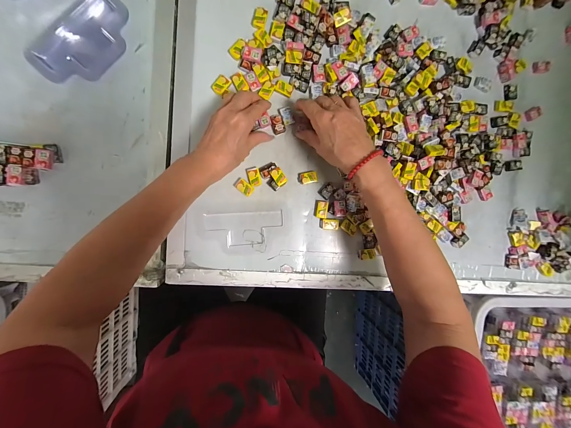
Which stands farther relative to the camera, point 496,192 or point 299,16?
point 496,192

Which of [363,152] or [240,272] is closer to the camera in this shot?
[363,152]

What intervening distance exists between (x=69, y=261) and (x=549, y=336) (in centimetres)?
87.3

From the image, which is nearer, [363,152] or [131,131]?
[363,152]

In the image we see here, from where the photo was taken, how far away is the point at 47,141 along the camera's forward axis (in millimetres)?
340

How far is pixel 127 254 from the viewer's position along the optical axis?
0.811 ft

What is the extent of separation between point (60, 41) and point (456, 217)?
2.093 feet

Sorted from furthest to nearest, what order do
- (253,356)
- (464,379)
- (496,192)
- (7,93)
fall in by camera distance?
1. (496,192)
2. (7,93)
3. (253,356)
4. (464,379)

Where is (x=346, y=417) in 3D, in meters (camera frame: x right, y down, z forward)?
(0.054, 0.181, 0.214)

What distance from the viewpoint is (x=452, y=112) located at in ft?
1.294

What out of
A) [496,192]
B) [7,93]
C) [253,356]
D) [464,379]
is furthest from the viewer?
[496,192]

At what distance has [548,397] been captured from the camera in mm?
556

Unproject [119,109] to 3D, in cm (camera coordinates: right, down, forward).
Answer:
(-23.9, -15.0, 34.8)

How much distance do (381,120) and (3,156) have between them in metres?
0.528

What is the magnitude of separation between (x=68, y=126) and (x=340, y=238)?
1.420 ft

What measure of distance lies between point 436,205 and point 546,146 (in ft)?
0.822

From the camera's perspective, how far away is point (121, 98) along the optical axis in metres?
0.347

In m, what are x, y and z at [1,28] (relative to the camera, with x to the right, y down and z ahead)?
(-0.381, -0.249, 0.324)

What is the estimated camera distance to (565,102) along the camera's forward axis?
1.418 ft

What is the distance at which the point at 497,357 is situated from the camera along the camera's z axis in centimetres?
51.6

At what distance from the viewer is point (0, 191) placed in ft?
1.093

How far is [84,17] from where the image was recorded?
32.4 cm

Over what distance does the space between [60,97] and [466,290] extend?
71.8cm
